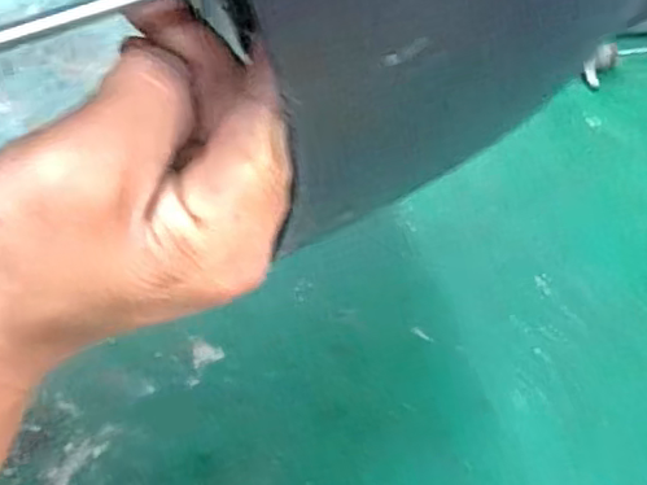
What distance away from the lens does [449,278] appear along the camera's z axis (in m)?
1.38

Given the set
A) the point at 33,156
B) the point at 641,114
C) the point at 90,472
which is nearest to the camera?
the point at 33,156

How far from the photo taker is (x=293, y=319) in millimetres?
1347

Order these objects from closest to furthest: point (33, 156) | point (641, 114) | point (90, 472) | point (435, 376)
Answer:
point (33, 156), point (90, 472), point (435, 376), point (641, 114)

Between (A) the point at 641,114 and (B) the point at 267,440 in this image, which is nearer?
(B) the point at 267,440

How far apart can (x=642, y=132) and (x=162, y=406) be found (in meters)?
1.15

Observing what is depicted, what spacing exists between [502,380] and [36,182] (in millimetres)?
1194

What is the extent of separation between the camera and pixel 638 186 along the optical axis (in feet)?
5.03

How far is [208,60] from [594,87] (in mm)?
1595

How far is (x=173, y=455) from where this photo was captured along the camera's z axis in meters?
1.19

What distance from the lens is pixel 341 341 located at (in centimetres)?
132.9

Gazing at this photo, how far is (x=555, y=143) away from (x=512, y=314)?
16.90 inches

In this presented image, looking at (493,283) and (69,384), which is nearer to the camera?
(69,384)

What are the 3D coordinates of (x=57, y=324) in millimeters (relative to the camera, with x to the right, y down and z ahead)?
(-70, 22, 195)

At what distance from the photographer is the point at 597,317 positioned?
1.35 metres

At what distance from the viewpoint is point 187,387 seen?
4.126ft

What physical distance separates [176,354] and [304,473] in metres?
0.30

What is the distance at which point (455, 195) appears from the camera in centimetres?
145.1

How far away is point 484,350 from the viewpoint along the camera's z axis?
131.6cm

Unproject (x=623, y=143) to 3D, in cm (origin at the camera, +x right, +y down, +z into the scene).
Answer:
(63.7, -21.0, 160.9)

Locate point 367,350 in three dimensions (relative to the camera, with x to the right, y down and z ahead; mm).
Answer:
(77, 194, 1320)

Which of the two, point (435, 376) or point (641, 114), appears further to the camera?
point (641, 114)
